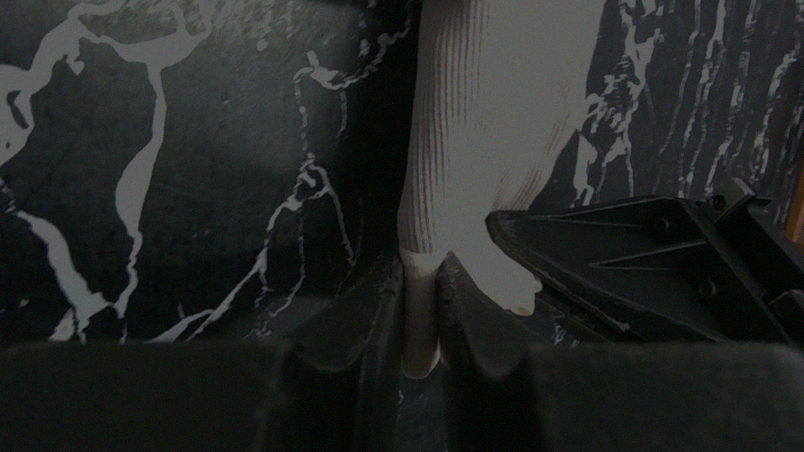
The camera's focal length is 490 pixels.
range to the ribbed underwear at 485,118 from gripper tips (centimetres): 4.7
